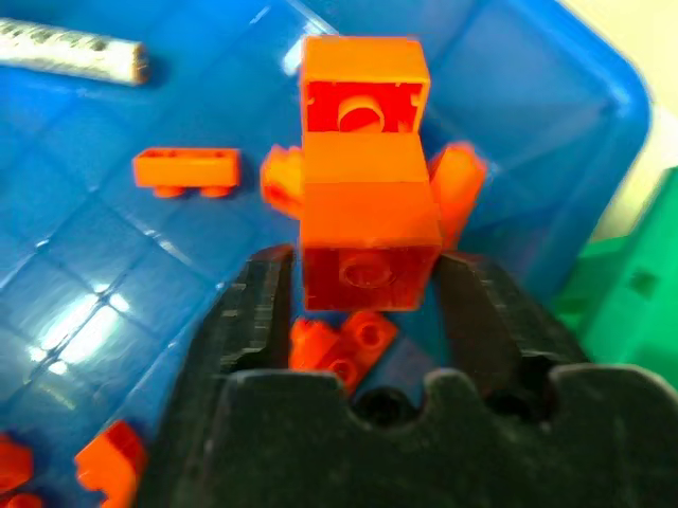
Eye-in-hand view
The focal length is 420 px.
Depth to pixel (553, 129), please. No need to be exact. 131 mm
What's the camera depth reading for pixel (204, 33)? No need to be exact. 160 mm
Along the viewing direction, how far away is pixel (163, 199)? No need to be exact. 148 mm
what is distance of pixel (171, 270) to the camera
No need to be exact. 145 mm
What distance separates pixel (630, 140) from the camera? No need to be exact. 115 mm
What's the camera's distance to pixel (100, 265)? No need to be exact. 142 mm
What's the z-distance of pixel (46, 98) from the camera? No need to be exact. 146 mm
